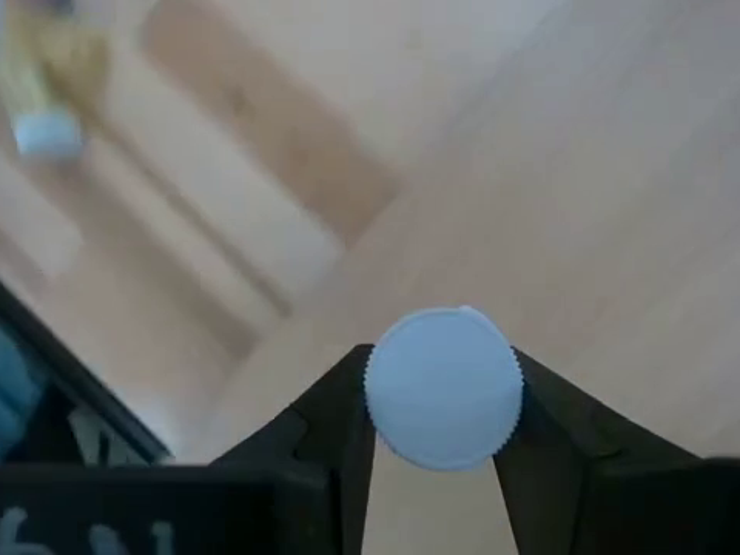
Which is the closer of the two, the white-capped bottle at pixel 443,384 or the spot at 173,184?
the white-capped bottle at pixel 443,384
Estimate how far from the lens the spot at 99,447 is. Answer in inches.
about 10.3 inches
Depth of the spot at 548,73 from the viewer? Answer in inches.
about 6.0 inches
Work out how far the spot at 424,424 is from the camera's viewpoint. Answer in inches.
about 3.2 inches
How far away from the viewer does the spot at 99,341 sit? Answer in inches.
about 10.1 inches
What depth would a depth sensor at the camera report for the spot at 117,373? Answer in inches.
about 10.1 inches
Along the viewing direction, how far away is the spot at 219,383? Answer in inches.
about 9.6 inches
